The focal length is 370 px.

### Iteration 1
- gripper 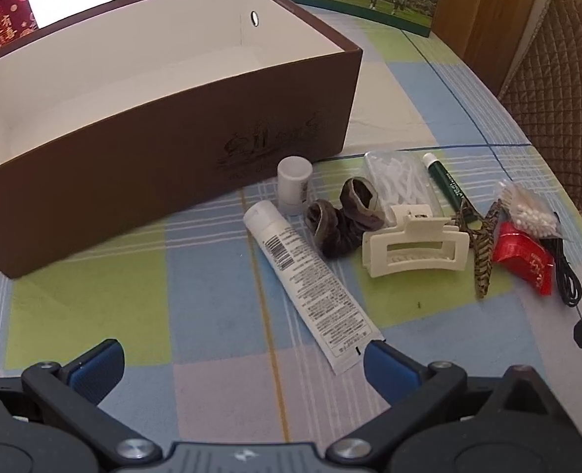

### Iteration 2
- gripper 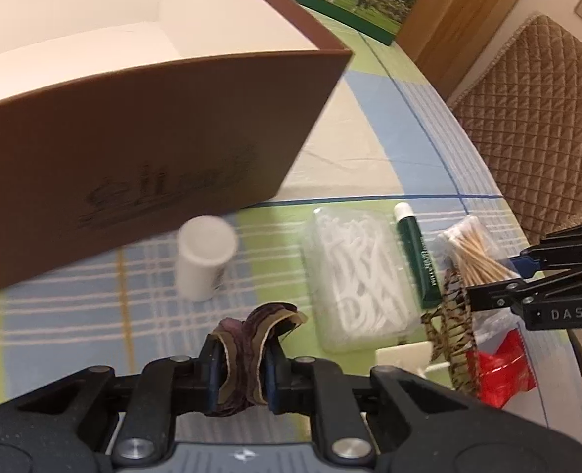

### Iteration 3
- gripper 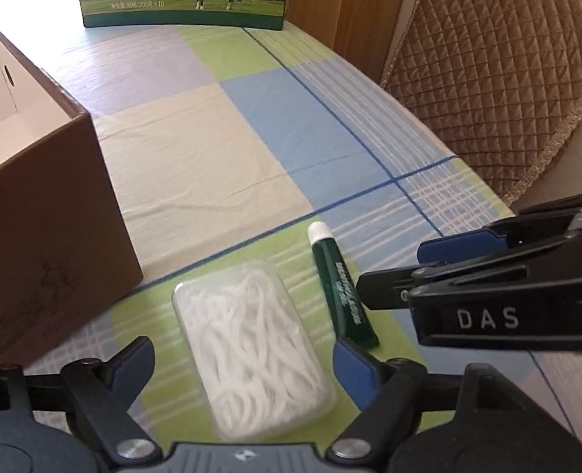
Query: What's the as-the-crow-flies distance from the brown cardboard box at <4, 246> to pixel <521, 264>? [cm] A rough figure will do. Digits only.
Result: 17
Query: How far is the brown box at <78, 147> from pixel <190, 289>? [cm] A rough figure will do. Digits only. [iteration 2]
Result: 10
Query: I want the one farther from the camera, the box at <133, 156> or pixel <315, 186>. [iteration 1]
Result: pixel <315, 186>
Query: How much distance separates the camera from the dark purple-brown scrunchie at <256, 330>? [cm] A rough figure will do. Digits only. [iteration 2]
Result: 13
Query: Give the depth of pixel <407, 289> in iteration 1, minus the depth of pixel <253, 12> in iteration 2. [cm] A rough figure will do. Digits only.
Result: 9
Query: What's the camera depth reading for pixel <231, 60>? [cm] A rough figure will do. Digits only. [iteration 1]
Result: 45
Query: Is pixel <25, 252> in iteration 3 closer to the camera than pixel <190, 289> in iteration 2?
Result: yes
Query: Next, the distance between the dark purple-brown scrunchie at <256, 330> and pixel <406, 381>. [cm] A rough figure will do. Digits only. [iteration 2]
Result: 6
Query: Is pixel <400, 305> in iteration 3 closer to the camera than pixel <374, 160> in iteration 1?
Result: yes
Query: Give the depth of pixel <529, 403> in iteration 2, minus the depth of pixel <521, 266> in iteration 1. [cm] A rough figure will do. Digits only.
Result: -4
